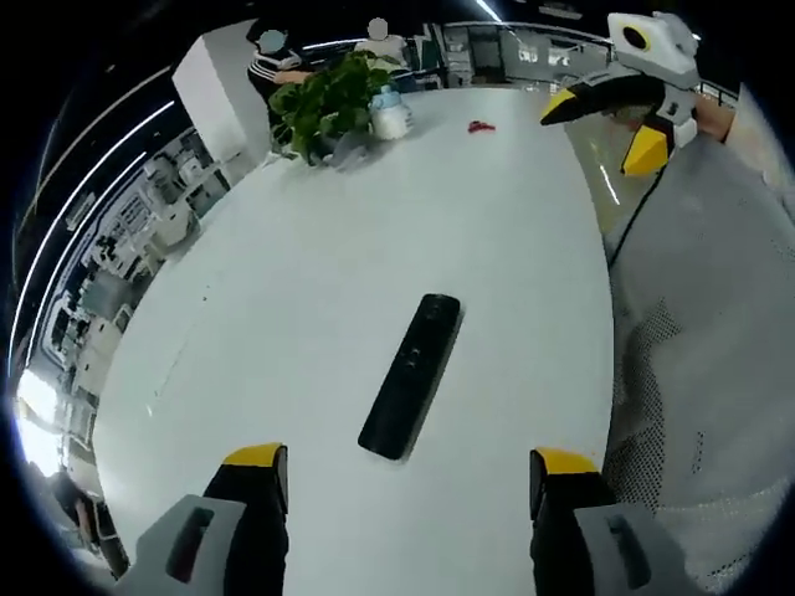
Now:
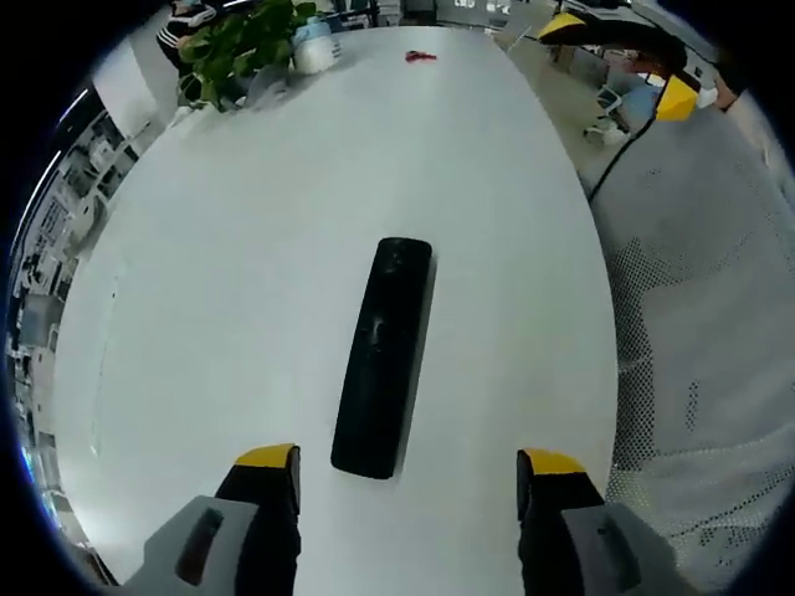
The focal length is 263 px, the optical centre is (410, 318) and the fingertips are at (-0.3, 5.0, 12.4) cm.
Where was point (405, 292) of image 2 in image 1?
[436, 333]
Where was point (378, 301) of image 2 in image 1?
[416, 336]
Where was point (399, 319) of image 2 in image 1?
[428, 351]
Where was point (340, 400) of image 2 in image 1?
[376, 399]
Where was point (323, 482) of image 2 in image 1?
[348, 457]
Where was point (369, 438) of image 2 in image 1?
[390, 428]
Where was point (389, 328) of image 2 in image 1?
[420, 355]
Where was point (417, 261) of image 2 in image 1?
[449, 312]
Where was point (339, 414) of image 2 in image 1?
[372, 408]
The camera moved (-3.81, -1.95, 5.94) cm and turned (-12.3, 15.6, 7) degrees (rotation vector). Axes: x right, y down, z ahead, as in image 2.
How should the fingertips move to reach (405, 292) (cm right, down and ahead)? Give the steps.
Same point in image 1: (436, 333)
Lens distortion: small
With the camera's turn undone = (436, 333) rotated by (12.3, -15.6, -7) degrees = (362, 277)
Parallax in x = 362 - 405 = -43 px
Pixels from centre = 362 - 410 = -48 px
Depth = (focal length × move right - pixels from centre × move ahead) / parallax = (263 × (-3.81) - (-48) × 5.94) / (-43) = (-1002.03 - (-285.12)) / (-43) = -716.91 / (-43) = 16.7 cm
Right of the camera = (x - centre x) × depth / focal length = (405 - 410) × 16.7 / 263 = -0.3 cm
Down from the camera = (y - centre y) × depth / focal length = (292 - 318) × 16.7 / 263 = -1.7 cm
From the fingertips = (right, down, depth) - fingertips = (-0.3, -1.7, 16.7) - (-0.3, 5.0, 12.4) = (0.0, -6.7, 4.3) cm
Is that point where the fingertips would close? no
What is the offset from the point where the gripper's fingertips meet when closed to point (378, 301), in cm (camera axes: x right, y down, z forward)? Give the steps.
Same point in image 1: (416, 336)
Lens distortion: small
With the camera's turn undone = (416, 336) rotated by (12.3, -15.6, -7) degrees = (341, 282)
Parallax in x = 341 - 378 = -37 px
Pixels from centre = 341 - 410 = -69 px
Depth = (focal length × move right - pixels from centre × move ahead) / parallax = (263 × (-3.81) - (-69) × 5.94) / (-37) = (-1002.03 - (-409.86)) / (-37) = -592.17 / (-37) = 16.0 cm
Right of the camera = (x - centre x) × depth / focal length = (378 - 410) × 16.0 / 263 = -1.9 cm
Down from the camera = (y - centre y) × depth / focal length = (301 - 318) × 16.0 / 263 = -1.0 cm
From the fingertips = (right, down, depth) - fingertips = (-1.9, -1.0, 16.0) - (-0.3, 5.0, 12.4) = (-1.6, -6.0, 3.6) cm
Is that point where the fingertips would close? no
